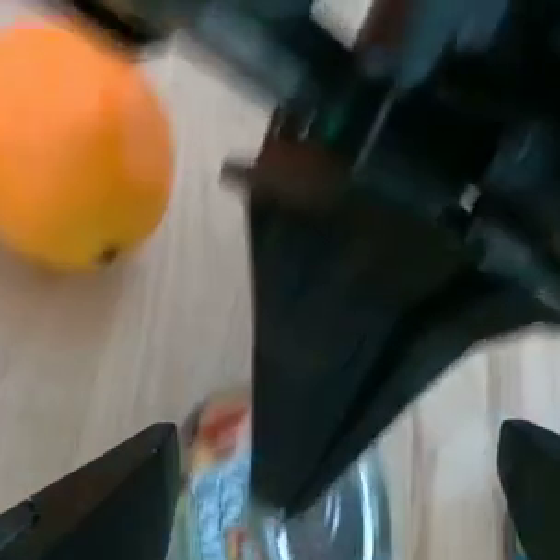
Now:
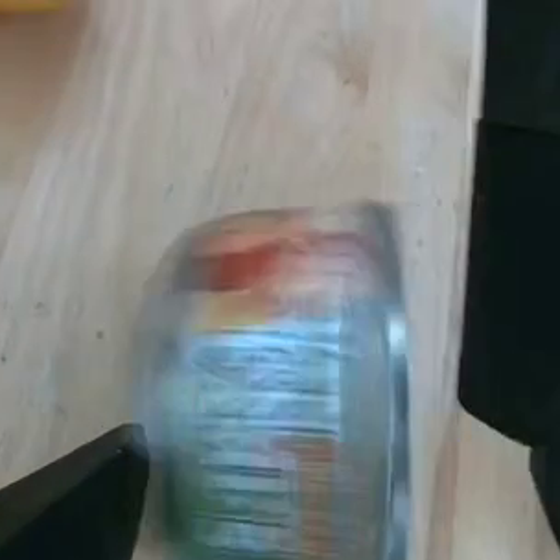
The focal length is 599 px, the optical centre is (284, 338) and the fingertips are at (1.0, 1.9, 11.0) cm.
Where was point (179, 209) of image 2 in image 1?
[201, 380]
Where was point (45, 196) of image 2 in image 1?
[107, 385]
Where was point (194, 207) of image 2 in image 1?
[211, 378]
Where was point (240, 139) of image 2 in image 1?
[240, 325]
